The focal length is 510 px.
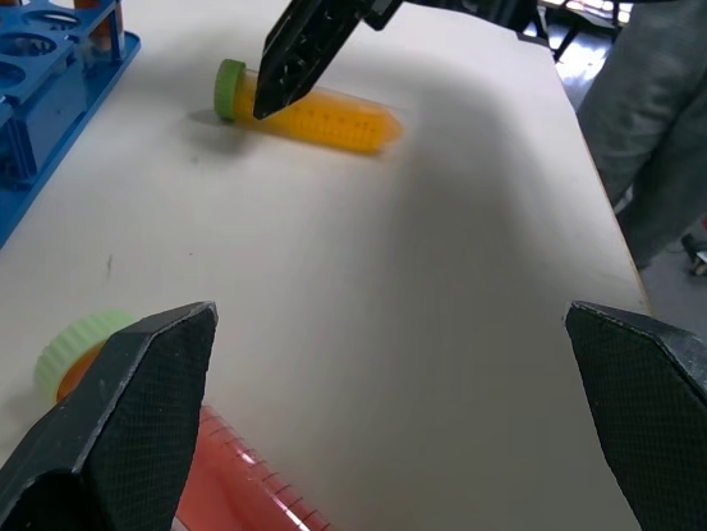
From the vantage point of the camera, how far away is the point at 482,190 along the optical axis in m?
0.32

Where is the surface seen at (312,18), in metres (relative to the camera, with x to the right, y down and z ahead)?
(-0.021, -0.126, 0.259)

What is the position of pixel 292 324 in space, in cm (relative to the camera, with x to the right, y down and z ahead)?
(-2.5, 2.4, 20.6)

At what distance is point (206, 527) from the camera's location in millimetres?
129

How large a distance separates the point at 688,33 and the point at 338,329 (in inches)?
33.85

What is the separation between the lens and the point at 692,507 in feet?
0.21

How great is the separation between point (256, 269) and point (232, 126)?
0.427ft

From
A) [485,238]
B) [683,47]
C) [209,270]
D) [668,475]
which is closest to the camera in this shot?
[668,475]

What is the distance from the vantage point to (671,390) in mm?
70

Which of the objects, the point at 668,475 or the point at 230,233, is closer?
the point at 668,475

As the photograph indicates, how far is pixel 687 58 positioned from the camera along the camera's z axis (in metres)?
0.80

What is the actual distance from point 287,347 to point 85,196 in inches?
5.16

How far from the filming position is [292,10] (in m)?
0.27

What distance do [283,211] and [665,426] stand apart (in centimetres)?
21.2

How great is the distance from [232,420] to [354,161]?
18.9 cm

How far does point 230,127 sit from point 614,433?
28.3cm

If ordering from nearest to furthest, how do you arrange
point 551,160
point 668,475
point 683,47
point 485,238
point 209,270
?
point 668,475 < point 209,270 < point 485,238 < point 551,160 < point 683,47

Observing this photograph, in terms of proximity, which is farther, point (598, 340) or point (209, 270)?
point (209, 270)

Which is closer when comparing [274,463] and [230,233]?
[274,463]

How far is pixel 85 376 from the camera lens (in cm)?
6.7

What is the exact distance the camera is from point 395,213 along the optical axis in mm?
281

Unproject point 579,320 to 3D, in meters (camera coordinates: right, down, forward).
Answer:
(0.043, 0.010, 0.097)

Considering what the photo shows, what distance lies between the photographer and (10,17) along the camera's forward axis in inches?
10.27
